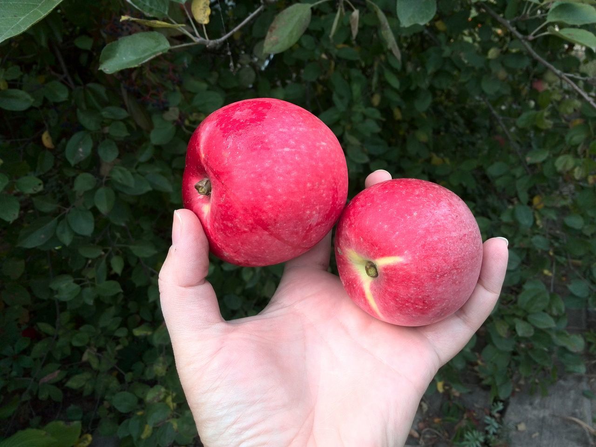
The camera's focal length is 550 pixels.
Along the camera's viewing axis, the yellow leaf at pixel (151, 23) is 15.4 in out.
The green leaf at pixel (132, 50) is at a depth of 15.8 in.
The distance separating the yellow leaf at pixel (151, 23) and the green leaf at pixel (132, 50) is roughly 1.0 in.
